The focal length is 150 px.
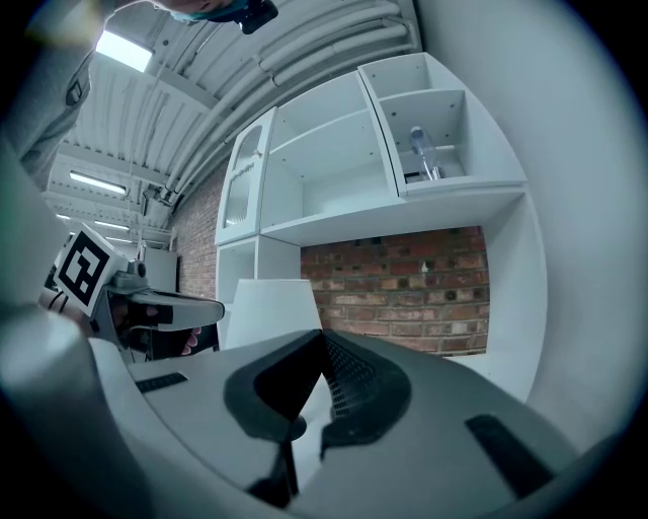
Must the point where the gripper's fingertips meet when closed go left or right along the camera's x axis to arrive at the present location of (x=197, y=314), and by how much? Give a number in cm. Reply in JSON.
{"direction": "left", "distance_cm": 11.8}

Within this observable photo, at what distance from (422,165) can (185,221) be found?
290.5cm

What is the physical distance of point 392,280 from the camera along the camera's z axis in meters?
0.545

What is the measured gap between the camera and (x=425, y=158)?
0.318 m

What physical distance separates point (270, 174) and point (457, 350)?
3.083 ft

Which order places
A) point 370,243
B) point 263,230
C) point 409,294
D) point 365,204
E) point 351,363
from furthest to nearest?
point 370,243 → point 409,294 → point 263,230 → point 365,204 → point 351,363

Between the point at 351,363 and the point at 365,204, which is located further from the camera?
the point at 365,204

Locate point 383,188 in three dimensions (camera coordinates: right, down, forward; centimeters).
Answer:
(21.7, -26.0, 52.9)

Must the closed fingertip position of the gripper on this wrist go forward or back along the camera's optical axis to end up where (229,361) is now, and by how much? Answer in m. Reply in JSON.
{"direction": "back", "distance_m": 0.055}

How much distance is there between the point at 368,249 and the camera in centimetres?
59.9

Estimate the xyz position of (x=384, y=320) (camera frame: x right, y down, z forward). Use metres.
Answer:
(0.224, 0.244, 0.540)

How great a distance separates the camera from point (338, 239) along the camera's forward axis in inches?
22.21

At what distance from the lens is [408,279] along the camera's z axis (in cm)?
51.9

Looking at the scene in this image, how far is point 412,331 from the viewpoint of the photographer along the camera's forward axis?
1.598 feet

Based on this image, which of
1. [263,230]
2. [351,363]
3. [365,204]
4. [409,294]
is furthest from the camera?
[409,294]

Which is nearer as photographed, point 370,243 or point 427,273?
point 427,273

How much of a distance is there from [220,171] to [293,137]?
1.373 m

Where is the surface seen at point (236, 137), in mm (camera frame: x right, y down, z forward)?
(-888, -1191, 1165)

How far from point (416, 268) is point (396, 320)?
0.210 m

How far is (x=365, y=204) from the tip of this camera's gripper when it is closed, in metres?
0.280

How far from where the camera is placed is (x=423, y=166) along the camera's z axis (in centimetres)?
33.0

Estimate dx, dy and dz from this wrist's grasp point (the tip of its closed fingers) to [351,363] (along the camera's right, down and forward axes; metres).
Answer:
(0.020, -0.001, -0.040)

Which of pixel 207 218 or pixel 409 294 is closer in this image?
pixel 409 294

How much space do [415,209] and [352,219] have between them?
147 millimetres

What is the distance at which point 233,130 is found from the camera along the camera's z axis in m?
1.077

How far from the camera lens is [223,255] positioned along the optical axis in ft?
1.901

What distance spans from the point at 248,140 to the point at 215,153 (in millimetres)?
1262
